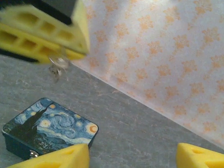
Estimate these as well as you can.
To grasp the box located at (50, 130), the jaws have to slide left.
From the lens, the box located at (50, 130) is about 37.2 cm away.
